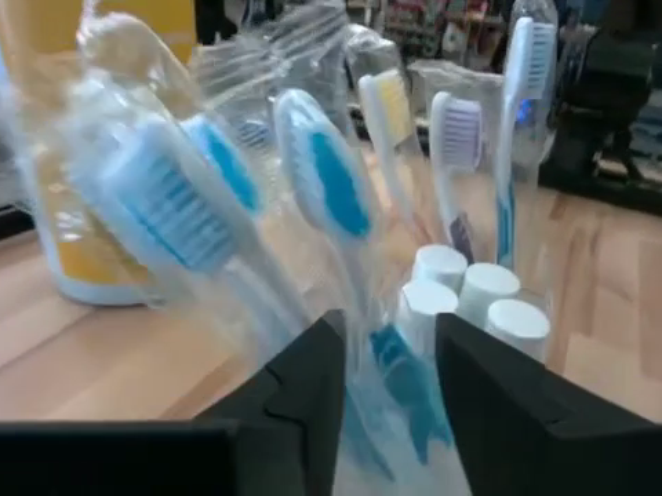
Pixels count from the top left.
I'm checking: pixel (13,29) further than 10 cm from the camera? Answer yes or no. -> Yes
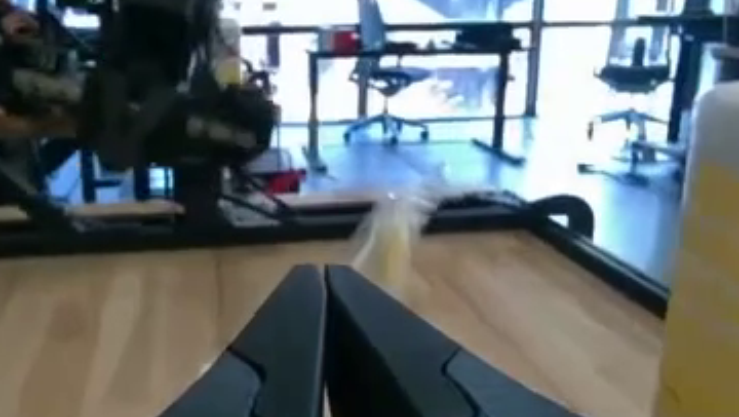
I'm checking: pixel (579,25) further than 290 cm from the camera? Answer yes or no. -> Yes
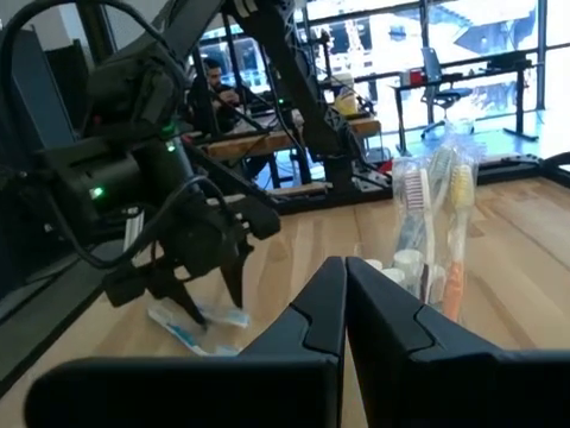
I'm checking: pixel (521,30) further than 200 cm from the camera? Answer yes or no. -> Yes
